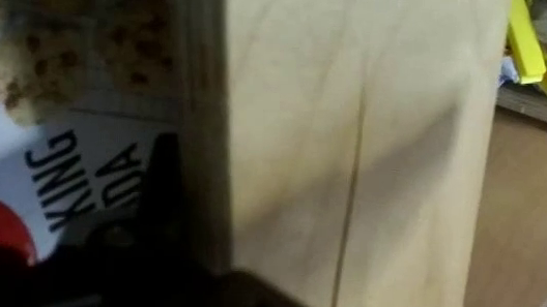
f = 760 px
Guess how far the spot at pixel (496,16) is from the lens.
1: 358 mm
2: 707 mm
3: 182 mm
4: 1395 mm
3
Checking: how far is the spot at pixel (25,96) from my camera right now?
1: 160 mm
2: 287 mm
1
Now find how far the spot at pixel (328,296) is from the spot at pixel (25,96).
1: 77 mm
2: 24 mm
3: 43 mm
1
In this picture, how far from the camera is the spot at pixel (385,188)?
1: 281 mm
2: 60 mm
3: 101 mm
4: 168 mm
4
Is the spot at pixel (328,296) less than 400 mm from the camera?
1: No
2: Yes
2
